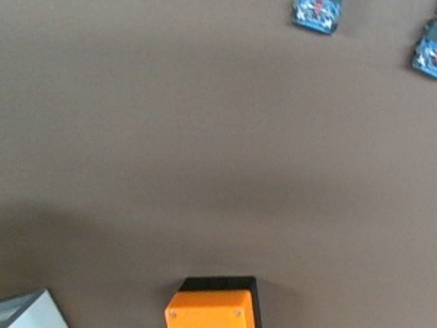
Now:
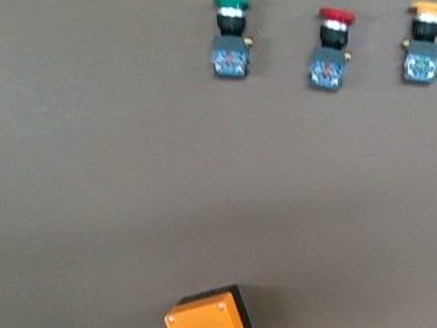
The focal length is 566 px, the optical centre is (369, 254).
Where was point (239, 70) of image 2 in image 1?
[327, 26]
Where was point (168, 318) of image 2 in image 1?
[169, 310]
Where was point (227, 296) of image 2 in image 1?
[246, 297]
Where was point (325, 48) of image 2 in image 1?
out of view
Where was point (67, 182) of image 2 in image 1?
[67, 109]
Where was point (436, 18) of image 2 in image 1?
out of view
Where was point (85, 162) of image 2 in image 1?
[95, 89]
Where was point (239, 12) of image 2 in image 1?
out of view
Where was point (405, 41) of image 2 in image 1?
out of view
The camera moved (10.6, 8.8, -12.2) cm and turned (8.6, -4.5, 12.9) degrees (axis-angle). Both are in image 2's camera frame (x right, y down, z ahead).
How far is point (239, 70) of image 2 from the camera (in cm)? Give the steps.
Match in image 1: (327, 26)
Lens distortion: small
Without the rotation = (327, 26) rotated by (-8.6, 4.5, -12.9) degrees = (334, 129)
Disparity in x = 334 − 239 = 95 px
Pixels from centre = 334 − 369 = -35 px
Depth = (focal length × move right − pixels from centre × move ahead) ÷ disparity = (566 × 10.6 − (-35) × (-12.2)) ÷ 95 = (5999.6 − 427) ÷ 95 = 5572.6 ÷ 95 = 58.7 cm
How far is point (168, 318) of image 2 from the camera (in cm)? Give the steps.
Match in image 1: (169, 310)
Lens distortion: small
Without the rotation = (169, 310) rotated by (-8.6, 4.5, -12.9) degrees = (239, 434)
Disparity in y = 434 − 318 = 116 px
Pixels from centre = 434 − 254 = 180 px
Depth = (focal length × move down − pixels from centre × move ahead) ÷ disparity = (566 × 8.8 − 180 × (-12.2)) ÷ 116 = (4980.8 − (-2196)) ÷ 116 = 7176.8 ÷ 116 = 61.9 cm
